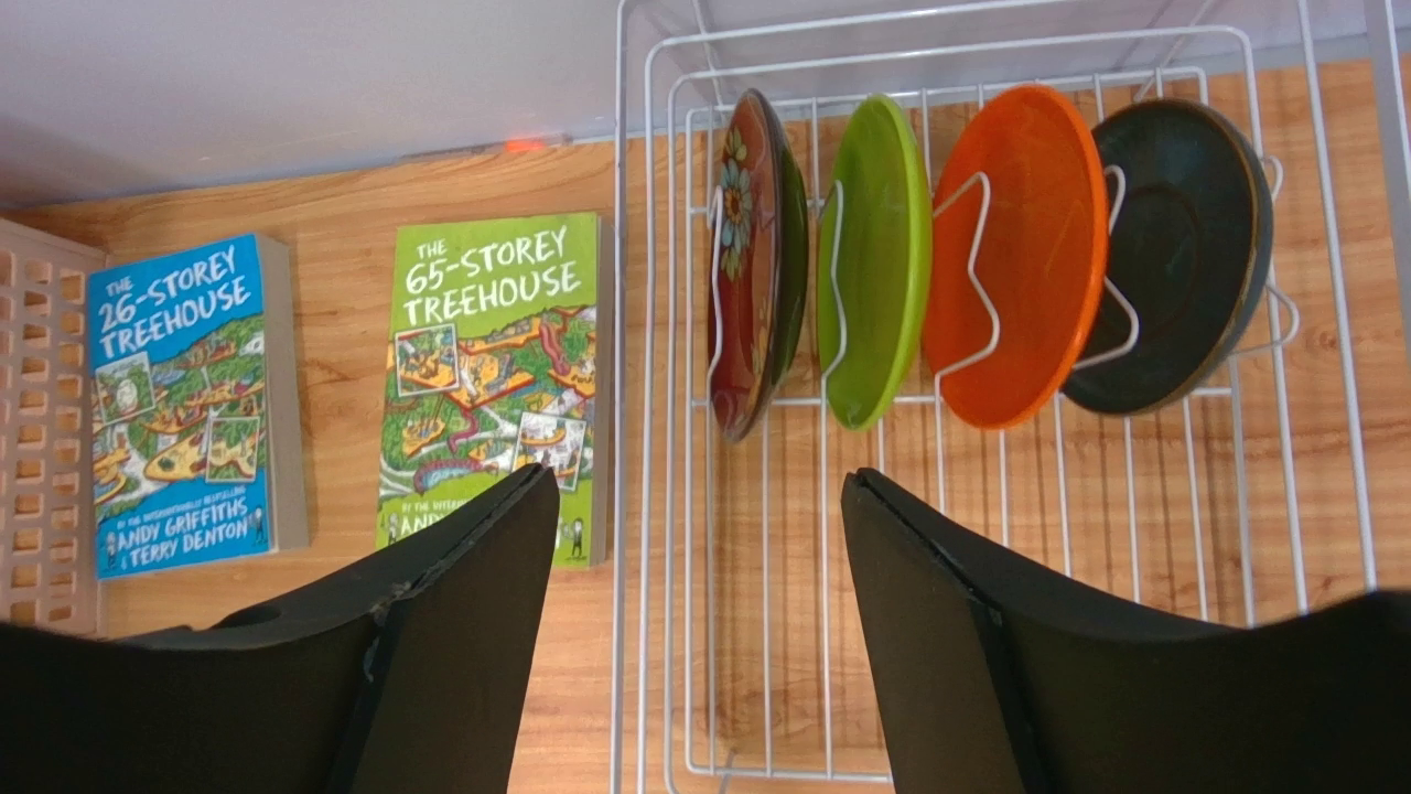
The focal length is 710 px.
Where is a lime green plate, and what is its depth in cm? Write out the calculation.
Pixel: (884, 246)
Edges: (870, 425), (877, 96)
Apparent size = sqrt((877 - 870)^2 + (425 - 96)^2) = 329 px
Real size ≈ 13.7 cm
Distance from the camera = focal length * real size / apparent size = 710 * 13.7 / 329 = 29.6 cm
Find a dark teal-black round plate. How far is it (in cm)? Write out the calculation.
Pixel: (1193, 233)
Edges: (1157, 407), (1192, 103)
Apparent size = sqrt((1192 - 1157)^2 + (407 - 103)^2) = 306 px
Real size ≈ 12.7 cm
Distance from the camera = focal length * real size / apparent size = 710 * 12.7 / 306 = 29.5 cm
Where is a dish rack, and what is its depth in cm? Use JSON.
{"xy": [728, 522], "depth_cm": 40.1}
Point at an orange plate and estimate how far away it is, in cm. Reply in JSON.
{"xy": [1026, 139], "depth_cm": 30.6}
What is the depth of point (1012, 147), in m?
0.317
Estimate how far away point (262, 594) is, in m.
0.439
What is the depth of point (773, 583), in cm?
39.3
